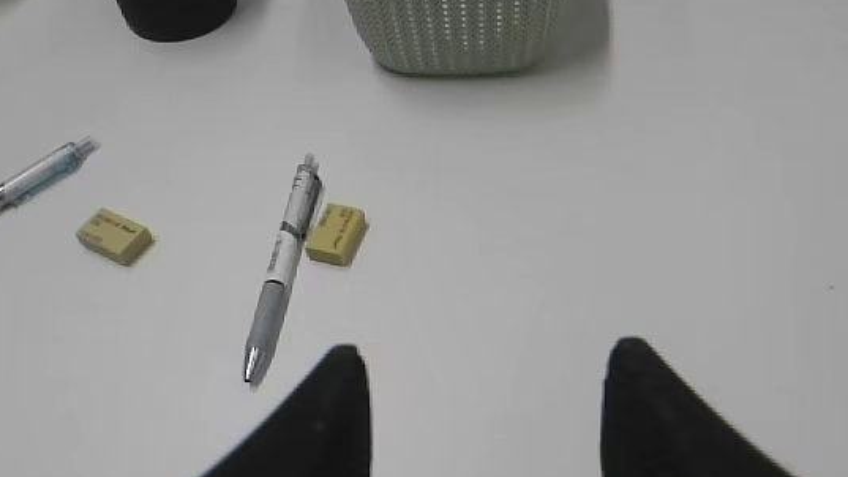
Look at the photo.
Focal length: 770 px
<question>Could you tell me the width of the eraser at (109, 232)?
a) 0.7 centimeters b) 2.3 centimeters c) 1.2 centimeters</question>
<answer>b) 2.3 centimeters</answer>
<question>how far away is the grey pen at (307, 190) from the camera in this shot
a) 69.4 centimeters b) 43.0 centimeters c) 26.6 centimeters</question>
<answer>b) 43.0 centimeters</answer>
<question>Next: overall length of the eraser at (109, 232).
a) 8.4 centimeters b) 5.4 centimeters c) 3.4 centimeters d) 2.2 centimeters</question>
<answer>c) 3.4 centimeters</answer>
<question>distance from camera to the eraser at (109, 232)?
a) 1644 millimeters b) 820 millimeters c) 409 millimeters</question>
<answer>c) 409 millimeters</answer>
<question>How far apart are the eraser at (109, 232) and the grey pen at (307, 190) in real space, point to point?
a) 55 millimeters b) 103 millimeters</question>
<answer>b) 103 millimeters</answer>
